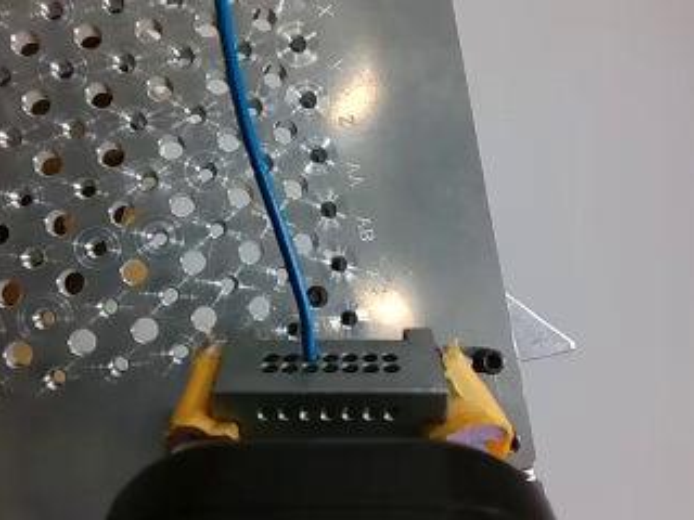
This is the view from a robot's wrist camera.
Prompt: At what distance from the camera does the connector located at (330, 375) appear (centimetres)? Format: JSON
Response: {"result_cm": 11.4}

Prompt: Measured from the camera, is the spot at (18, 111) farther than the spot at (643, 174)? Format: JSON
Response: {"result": false}

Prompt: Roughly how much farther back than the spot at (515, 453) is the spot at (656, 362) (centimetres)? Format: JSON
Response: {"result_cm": 4.4}

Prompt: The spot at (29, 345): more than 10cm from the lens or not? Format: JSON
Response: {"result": true}

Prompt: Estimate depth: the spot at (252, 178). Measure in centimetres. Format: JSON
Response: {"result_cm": 22.9}

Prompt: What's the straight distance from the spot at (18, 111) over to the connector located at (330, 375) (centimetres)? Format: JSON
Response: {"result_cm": 15.9}

